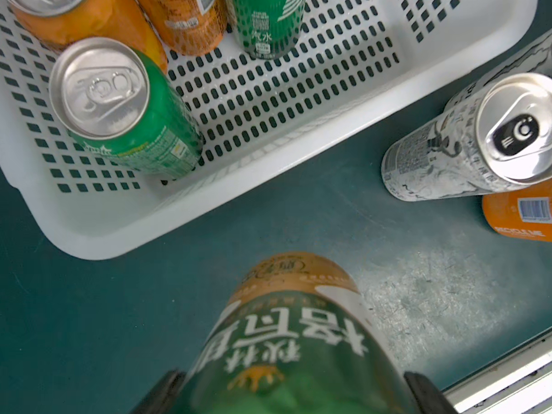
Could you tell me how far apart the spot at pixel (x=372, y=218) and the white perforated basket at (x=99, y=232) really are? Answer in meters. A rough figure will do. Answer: That's roughly 0.23 meters.
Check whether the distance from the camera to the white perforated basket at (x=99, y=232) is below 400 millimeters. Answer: yes
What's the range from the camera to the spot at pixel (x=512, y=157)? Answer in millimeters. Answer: Roughly 151 millimeters.
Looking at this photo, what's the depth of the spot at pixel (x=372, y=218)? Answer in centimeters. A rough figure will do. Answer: Estimated at 29 centimeters.
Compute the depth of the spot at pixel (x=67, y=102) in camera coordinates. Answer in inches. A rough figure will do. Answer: Roughly 7 inches from the viewpoint.
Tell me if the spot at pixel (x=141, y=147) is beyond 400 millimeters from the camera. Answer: no
